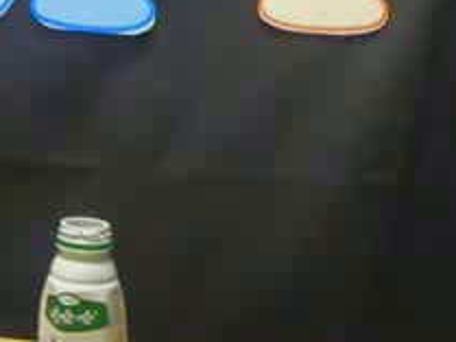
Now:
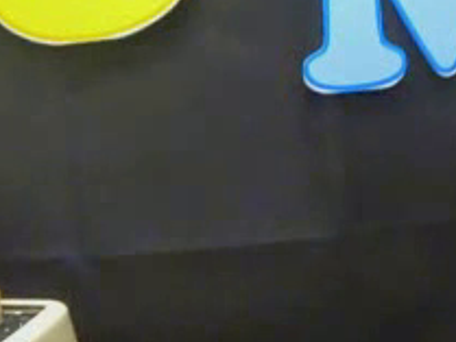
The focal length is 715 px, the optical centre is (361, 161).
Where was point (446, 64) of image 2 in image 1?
out of view
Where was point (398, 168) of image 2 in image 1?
out of view
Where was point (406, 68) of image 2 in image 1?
out of view
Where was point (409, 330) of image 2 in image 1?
out of view
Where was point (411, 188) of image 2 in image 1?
out of view
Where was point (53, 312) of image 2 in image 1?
out of view
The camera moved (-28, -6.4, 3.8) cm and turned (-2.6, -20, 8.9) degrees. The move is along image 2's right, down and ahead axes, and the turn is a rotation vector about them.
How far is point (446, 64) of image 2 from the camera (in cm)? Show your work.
Same point in image 1: out of view, so can't triangulate
Depth by eye ≈ 78.5 cm
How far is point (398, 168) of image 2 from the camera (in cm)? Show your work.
Same point in image 1: out of view, so can't triangulate
Depth by eye ≈ 78.6 cm
